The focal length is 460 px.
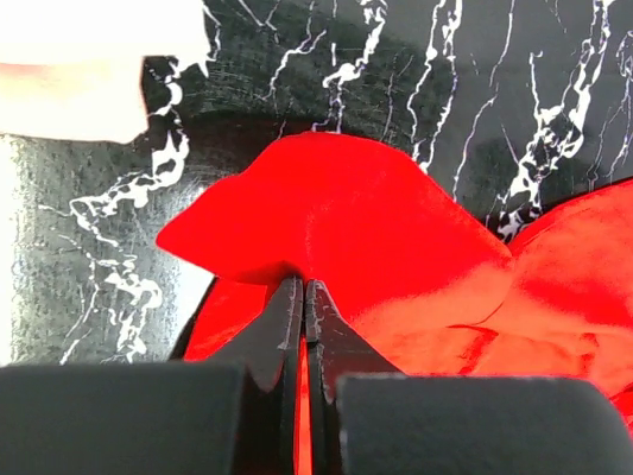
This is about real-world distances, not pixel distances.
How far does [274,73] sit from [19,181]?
0.131 m

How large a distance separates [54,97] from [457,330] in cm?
30.0

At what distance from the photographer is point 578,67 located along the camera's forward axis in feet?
1.046

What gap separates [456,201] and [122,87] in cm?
21.7

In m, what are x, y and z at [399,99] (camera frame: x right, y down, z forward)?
(0.049, -0.081, 0.269)

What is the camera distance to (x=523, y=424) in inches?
1.26

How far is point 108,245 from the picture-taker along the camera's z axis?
23.0cm

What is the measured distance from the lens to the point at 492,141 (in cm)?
30.8

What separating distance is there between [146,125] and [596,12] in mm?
305

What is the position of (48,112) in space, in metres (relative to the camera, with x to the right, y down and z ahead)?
(-0.105, -0.049, 0.177)

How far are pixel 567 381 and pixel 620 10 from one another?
15.08 inches

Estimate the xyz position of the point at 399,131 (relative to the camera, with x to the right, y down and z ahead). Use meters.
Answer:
(0.050, -0.064, 0.276)

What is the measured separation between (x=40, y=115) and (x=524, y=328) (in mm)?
363

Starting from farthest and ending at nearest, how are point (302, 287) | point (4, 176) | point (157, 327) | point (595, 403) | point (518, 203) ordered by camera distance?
1. point (518, 203)
2. point (157, 327)
3. point (4, 176)
4. point (302, 287)
5. point (595, 403)

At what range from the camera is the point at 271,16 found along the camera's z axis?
0.226 meters

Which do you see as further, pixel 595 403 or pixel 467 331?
pixel 467 331

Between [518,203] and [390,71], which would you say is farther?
[518,203]

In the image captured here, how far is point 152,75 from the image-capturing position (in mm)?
213

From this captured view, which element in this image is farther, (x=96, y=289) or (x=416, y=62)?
(x=416, y=62)

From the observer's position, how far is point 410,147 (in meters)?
0.283

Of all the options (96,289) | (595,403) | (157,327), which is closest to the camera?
(595,403)

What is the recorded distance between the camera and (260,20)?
22.5 cm

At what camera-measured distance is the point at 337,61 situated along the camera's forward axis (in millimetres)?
247
